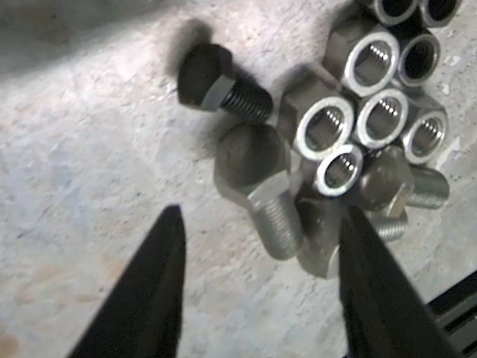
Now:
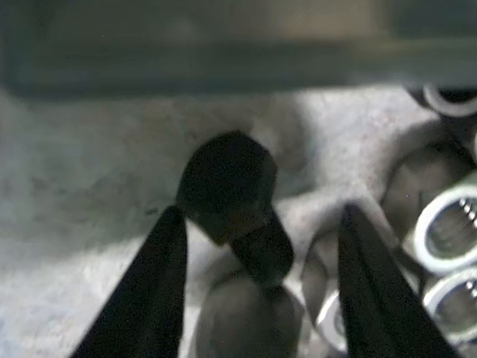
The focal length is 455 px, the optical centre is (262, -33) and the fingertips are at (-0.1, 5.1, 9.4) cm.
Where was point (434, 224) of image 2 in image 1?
[358, 64]
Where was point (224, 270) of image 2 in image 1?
[226, 128]
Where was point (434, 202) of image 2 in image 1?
[356, 47]
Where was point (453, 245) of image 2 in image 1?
[372, 78]
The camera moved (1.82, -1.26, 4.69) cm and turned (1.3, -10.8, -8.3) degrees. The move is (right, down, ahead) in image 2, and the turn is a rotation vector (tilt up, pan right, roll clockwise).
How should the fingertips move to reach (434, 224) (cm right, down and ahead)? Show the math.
Same point in image 1: (358, 64)
Lens distortion: small
Corrected for the turn = (358, 64) rotated by (-1.3, 10.8, 8.3) degrees = (436, 101)
Disparity in y = 101 − 224 = -123 px
Pixels from centre = 101 − (-33) = 134 px
Depth = (focal length × move down − pixels from centre × move ahead) / disparity = (455 × (-1.26) − 134 × 4.69) / (-123) = (-573.3 − 628.46) / (-123) = -1201.76 / (-123) = 9.8 cm
Right of the camera ≈ 3.7 cm
Down from the camera ≈ 5.2 cm
Offset = (right, down, depth) − fingertips = (3.7, 5.2, 9.8) − (-0.1, 5.1, 9.4) = (3.8, 0.1, 0.4) cm
Between the fingers? maybe
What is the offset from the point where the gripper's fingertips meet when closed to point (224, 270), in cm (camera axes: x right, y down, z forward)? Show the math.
Same point in image 1: (226, 128)
Lens distortion: small
Corrected for the turn = (226, 128) rotated by (-1.3, 10.8, 8.3) degrees = (288, 139)
Disparity in y = 139 − 270 = -131 px
Pixels from centre = 139 − (-33) = 172 px
Depth = (focal length × move down − pixels from centre × move ahead) / disparity = (455 × (-1.26) − 172 × 4.69) / (-131) = (-573.3 − 806.68) / (-131) = -1379.98 / (-131) = 10.5 cm
Right of the camera ≈ -0.9 cm
Down from the camera ≈ 6.5 cm
Offset = (right, down, depth) − fingertips = (-0.9, 6.5, 10.5) − (-0.1, 5.1, 9.4) = (-0.8, 1.4, 1.1) cm
Between the fingers? maybe
